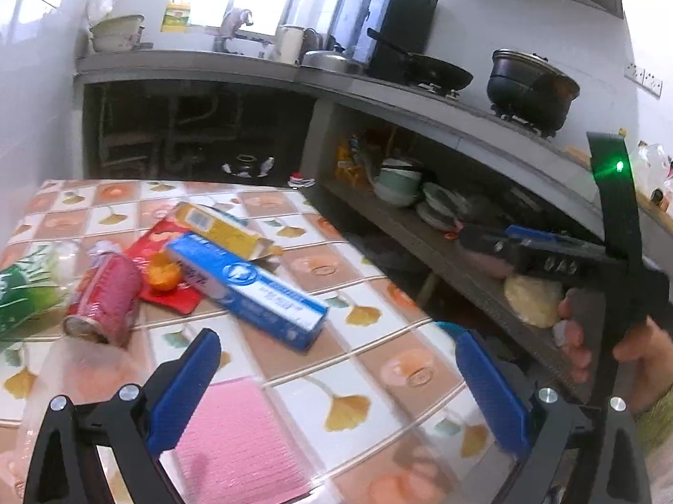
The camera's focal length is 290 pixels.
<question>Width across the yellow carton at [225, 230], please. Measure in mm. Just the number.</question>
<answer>37</answer>
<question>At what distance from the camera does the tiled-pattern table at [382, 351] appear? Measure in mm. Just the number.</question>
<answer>300</answer>
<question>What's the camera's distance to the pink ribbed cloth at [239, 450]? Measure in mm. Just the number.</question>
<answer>152</answer>
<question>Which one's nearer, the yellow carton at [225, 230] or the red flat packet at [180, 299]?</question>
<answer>red flat packet</answer>
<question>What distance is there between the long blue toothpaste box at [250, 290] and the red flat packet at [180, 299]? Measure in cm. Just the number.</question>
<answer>8.3</answer>
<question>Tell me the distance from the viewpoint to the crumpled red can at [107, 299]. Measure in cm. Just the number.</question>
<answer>18.6</answer>
